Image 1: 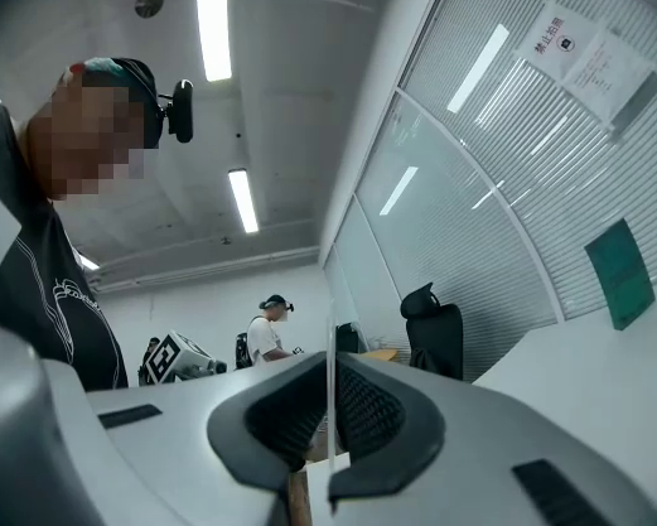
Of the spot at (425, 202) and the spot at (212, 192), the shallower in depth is the spot at (425, 202).
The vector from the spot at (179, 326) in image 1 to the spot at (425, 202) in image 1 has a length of 445 centimeters.
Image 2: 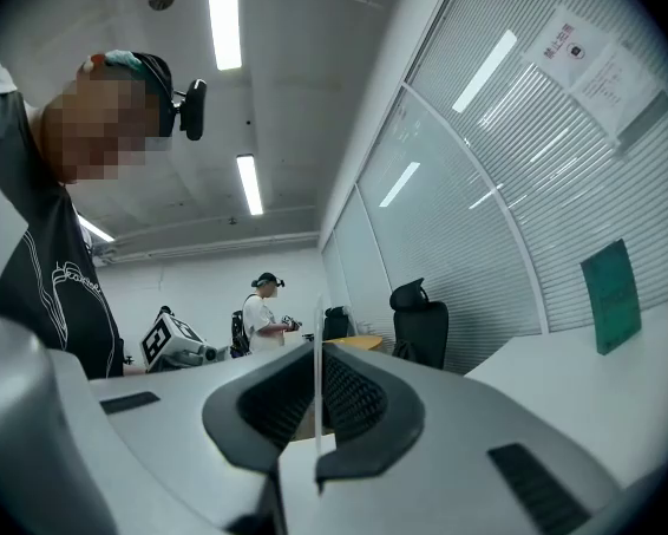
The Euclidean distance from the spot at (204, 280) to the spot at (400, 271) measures 383 centimeters.
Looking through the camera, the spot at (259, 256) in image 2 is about 375 centimeters away.
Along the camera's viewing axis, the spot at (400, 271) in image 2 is 147 centimeters out.
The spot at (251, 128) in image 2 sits 208 centimeters from the camera.
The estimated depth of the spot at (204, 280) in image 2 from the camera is 332 centimeters.
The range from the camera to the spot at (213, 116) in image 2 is 169 centimeters.
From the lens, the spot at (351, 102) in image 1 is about 160 centimeters away.
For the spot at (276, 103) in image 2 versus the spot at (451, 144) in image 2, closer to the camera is the spot at (451, 144) in image 2.
